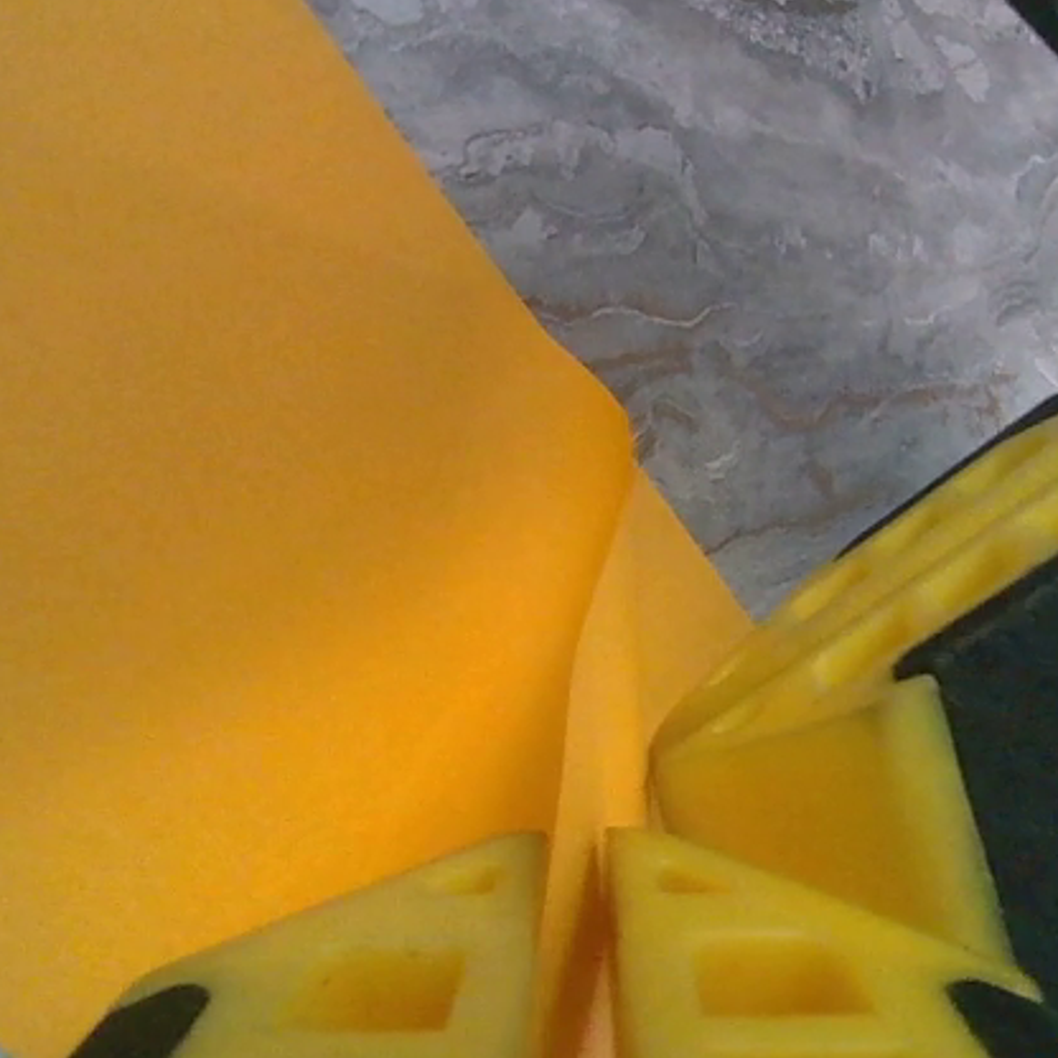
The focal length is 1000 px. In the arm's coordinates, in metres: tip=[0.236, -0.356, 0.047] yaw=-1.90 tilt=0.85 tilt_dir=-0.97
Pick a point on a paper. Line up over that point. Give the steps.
Paper: pixel (115, 408)
Going straight down, the gripper lands at: (437, 851)
Gap right in the picture ≈ -0.038 m
Gap up in the picture ≈ 0.047 m
Picture right, in the arm's axes = (cos(yaw), sin(yaw)) = (cos(-1.90), sin(-1.90)) = (-0.323, -0.946)
Picture up, in the arm's axes = (-sin(yaw), cos(yaw)) = (0.946, -0.323)
Move = gap right × picture right + gap up × picture up = -0.038 × (-0.323, -0.946) + 0.047 × (0.946, -0.323) = (0.057, 0.021) m
Target = tip + move = (0.236, -0.356) + (0.057, 0.021) = (0.293, -0.335) m
Length of the move = √(0.057² + 0.021²) = 0.061 m
Lined up to begin with (within 0.02 m)? 0.061 ≥ 0.02, so no
